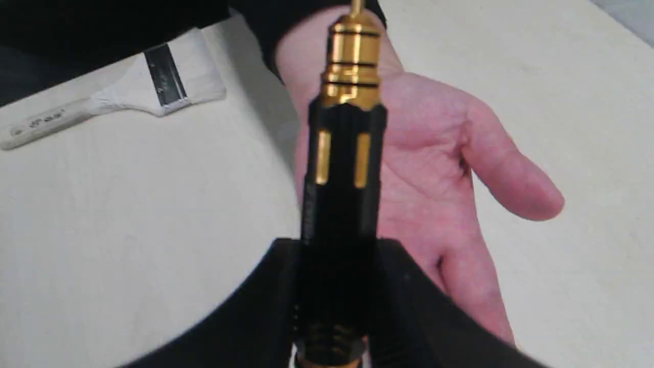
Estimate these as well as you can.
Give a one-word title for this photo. Workbench
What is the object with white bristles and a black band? A paintbrush
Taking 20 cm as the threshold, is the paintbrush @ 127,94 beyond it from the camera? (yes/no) Yes.
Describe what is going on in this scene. A black and gold tool-like object is in the foreground, pointing up the frame over a pale surface. Behind it, a person's open hand rests palm up, with a dark sleeve at the wrist. A flat brush with a pale handle lies off to the left.
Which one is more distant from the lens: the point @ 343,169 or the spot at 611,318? The farther one is the spot at 611,318.
